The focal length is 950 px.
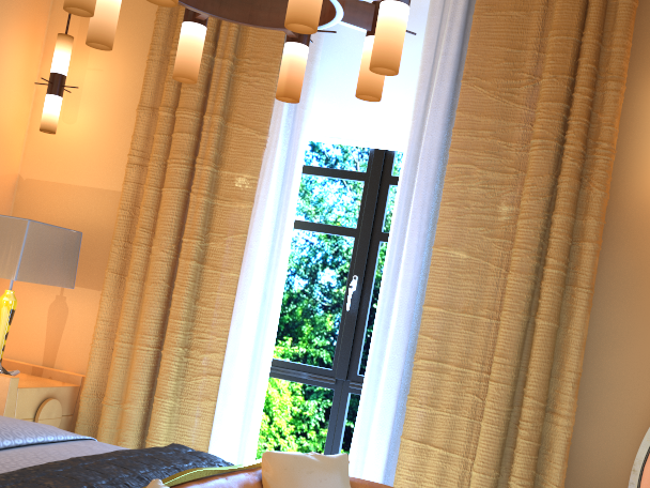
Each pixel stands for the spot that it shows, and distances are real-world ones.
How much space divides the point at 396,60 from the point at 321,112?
2369mm

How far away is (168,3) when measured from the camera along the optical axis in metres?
2.50

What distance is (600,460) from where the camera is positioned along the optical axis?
4.23m

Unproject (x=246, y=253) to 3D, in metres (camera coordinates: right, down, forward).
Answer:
(-0.39, 0.05, 4.70)

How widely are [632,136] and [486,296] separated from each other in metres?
1.00

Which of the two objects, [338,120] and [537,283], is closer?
[537,283]

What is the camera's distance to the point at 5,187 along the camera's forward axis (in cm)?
527

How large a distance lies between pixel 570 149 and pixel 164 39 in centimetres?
217

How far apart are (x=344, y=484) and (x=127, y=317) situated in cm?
172

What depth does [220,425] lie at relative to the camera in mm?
4626

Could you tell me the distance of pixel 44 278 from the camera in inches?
184

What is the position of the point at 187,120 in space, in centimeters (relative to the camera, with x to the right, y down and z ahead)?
(-70, -63, 482)

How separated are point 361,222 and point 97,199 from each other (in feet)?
4.78

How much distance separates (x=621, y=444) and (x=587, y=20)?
6.27 feet

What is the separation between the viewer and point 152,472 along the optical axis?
10.5 ft

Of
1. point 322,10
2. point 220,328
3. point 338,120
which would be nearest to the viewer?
point 322,10

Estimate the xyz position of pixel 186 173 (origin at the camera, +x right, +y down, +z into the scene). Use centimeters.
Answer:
(-70, -35, 482)

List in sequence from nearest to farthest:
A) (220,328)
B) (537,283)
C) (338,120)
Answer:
(537,283) < (220,328) < (338,120)

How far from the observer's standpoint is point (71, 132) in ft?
17.3

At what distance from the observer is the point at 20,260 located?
447cm

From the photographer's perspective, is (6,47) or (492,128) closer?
(492,128)

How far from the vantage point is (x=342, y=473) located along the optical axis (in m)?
3.58

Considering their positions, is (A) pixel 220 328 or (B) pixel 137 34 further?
(B) pixel 137 34
